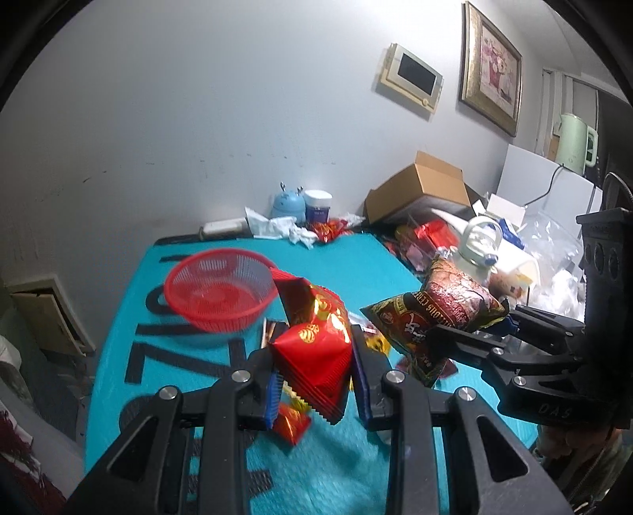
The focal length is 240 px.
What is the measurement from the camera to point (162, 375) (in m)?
0.245

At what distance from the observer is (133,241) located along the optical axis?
0.534m

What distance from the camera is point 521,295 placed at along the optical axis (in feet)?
1.371

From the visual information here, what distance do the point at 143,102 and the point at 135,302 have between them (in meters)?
0.457

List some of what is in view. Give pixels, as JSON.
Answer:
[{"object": "empty red mesh basket", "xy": [222, 293]}]

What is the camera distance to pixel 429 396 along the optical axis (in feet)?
0.230

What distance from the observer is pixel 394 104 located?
582 millimetres

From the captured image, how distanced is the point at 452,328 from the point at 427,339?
0.060 ft

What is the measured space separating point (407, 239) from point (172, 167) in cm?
62.4

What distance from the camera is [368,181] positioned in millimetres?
706

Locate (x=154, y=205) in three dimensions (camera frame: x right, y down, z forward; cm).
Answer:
(-41.3, -16.0, 51.4)

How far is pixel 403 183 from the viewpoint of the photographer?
0.572 metres

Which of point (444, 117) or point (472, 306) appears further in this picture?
point (444, 117)

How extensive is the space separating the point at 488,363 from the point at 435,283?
0.065 meters

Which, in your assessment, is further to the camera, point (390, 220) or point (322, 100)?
point (390, 220)

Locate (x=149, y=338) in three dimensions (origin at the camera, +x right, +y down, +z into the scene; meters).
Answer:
(-0.243, 0.103, 0.287)

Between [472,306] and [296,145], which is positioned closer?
[472,306]

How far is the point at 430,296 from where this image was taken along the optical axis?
14.3 centimetres
